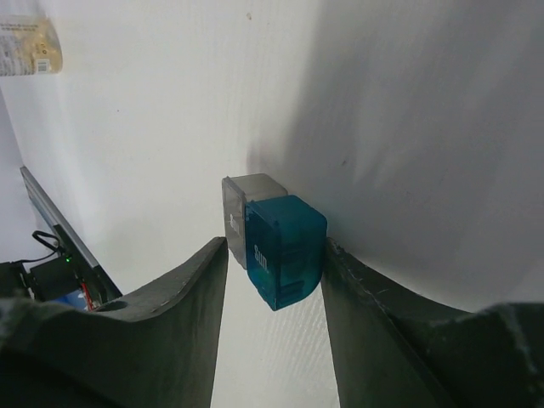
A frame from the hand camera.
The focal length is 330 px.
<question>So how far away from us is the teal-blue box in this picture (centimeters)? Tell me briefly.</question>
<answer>Around 12.3 cm.</answer>
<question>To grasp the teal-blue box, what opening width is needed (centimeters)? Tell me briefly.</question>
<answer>Best guess: 3.4 cm.</answer>
